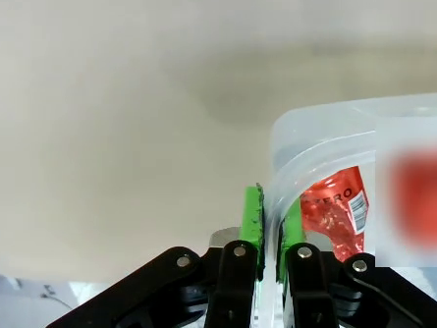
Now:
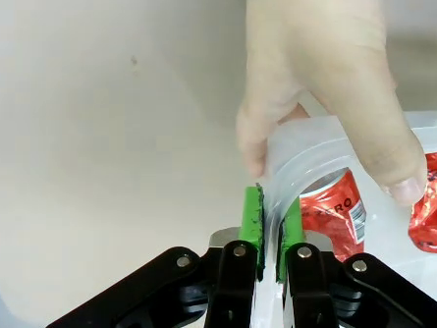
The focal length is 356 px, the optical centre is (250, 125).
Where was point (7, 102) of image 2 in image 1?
out of view
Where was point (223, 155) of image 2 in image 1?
[201, 34]
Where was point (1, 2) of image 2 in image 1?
out of view
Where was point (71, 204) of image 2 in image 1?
[46, 110]
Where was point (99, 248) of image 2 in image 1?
[75, 163]
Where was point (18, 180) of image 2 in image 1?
out of view
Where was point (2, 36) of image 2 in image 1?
out of view
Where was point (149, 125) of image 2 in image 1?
[125, 6]
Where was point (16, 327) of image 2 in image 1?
[21, 326]
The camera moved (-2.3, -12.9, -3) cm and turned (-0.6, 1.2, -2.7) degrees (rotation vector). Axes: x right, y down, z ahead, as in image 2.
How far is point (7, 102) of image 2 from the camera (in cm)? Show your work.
Same point in image 1: out of view, so can't triangulate
Estimated depth ~ 33.7 cm
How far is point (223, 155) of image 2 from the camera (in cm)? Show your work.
Same point in image 1: (201, 34)
Lens distortion: small
Without the rotation = (201, 34) rotated by (0.6, -1.2, 2.7) degrees = (198, 27)
Shift in y = 27 - 155 = -128 px
Pixels from centre = 27 - 125 = -98 px
Depth = (focal length * move down - pixels from centre * move ahead) / shift = (356 * (-12.9) - (-98) * (-3)) / (-128) = (-4592.4 - 294) / (-128) = -4886.4 / (-128) = 38.2 cm
